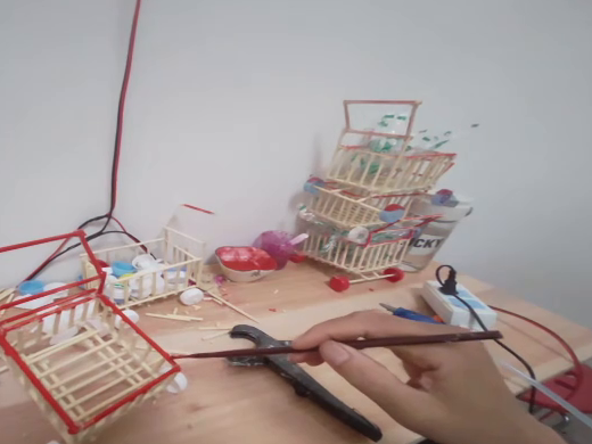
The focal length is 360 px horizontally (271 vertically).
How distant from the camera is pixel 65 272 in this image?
414 millimetres

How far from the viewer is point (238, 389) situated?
334mm

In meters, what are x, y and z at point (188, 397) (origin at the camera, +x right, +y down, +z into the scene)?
(-0.098, 0.223, 0.308)

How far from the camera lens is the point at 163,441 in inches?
9.94

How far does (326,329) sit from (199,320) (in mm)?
270

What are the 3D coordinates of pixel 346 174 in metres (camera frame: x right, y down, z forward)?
(0.065, -0.085, 0.573)

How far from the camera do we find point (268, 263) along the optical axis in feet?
1.92

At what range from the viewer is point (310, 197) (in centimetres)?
62.1

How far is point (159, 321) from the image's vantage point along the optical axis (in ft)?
1.33

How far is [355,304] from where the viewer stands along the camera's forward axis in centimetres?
55.2

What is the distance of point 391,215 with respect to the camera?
0.52m

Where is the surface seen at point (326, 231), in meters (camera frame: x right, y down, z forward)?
(0.045, 0.022, 0.624)

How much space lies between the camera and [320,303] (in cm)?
54.0
